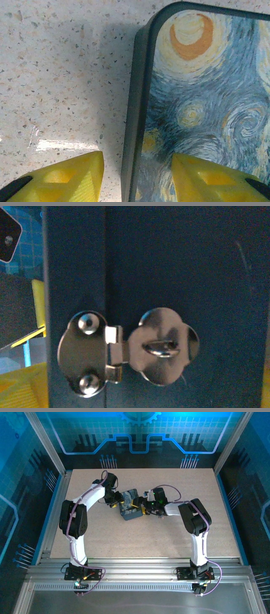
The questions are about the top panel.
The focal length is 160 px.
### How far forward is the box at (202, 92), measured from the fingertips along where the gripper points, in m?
~0.009 m

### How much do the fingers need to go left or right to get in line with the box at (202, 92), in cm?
3.3 cm right

